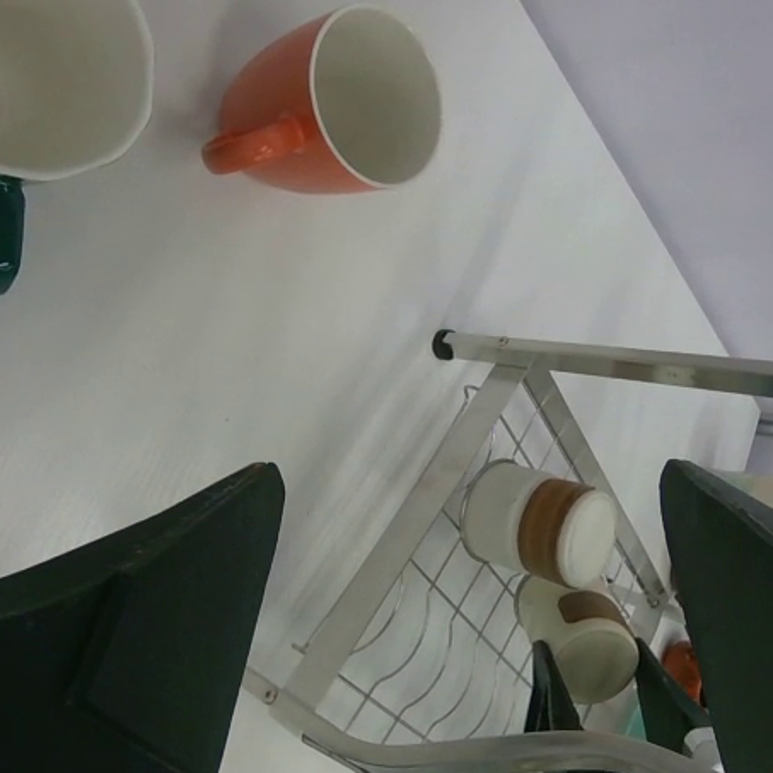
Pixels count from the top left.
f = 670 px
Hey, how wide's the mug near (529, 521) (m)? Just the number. 0.065
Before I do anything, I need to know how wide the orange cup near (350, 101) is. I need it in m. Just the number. 0.077
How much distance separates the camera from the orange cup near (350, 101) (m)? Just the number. 0.361
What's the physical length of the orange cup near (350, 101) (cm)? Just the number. 11.1
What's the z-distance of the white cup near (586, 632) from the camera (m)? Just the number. 0.440
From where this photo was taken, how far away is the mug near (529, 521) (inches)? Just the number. 16.9
